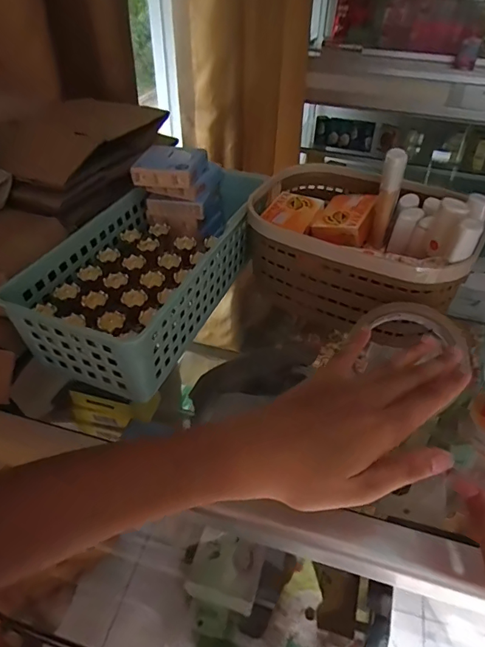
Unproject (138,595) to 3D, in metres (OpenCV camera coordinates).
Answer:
(-0.277, 0.724, 1.184)

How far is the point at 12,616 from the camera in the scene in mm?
1093

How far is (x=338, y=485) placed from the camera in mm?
248

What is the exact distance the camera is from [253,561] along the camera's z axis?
1.179 metres

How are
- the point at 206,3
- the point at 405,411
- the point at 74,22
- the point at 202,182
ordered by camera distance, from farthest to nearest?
the point at 206,3
the point at 74,22
the point at 202,182
the point at 405,411

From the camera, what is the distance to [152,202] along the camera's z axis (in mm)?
478

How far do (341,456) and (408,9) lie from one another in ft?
6.160

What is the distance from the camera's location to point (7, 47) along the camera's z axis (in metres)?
0.546

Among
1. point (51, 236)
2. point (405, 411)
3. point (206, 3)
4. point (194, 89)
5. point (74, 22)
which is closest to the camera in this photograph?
point (405, 411)

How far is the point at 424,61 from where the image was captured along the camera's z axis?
1475 mm

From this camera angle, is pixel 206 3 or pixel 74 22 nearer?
pixel 74 22

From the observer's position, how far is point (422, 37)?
1490 millimetres

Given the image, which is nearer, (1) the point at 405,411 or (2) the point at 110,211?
(1) the point at 405,411

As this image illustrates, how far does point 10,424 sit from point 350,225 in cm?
37.6

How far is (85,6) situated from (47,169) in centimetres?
27.8

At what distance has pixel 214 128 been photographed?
40.91 inches

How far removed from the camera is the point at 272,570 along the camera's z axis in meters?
1.164

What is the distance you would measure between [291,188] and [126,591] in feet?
3.833

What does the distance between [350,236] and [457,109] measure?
4.396 feet

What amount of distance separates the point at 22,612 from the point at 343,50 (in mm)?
1961

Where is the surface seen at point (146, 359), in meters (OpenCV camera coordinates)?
(-0.074, 0.028, 0.342)

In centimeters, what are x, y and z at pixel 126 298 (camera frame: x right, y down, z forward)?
(-10.0, -2.2, 38.3)

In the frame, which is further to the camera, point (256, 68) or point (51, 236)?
point (256, 68)
